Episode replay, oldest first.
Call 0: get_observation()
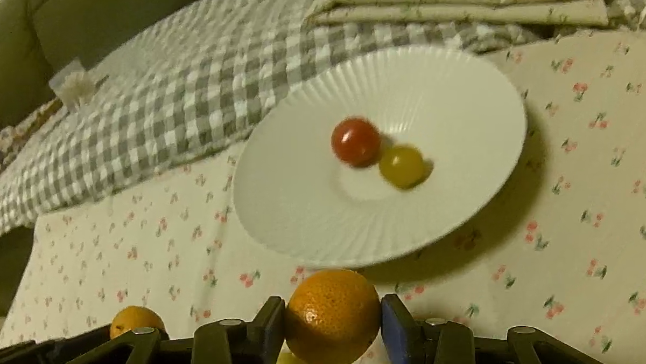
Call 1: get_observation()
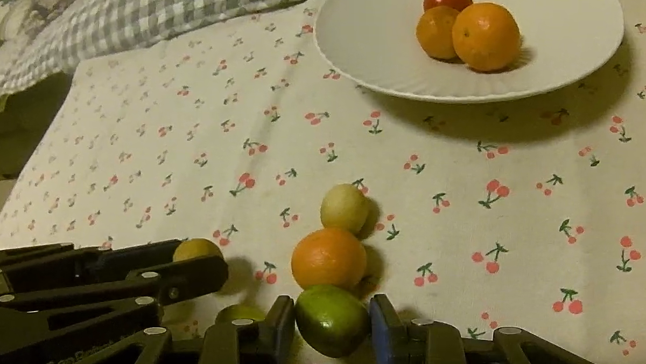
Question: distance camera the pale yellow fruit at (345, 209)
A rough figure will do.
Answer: 198 mm

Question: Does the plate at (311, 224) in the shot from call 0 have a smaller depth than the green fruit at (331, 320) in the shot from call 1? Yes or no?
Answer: No

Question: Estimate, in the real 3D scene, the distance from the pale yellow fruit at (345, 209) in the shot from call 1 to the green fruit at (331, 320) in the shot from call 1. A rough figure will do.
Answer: 78 mm

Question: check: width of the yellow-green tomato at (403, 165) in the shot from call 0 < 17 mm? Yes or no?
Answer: No

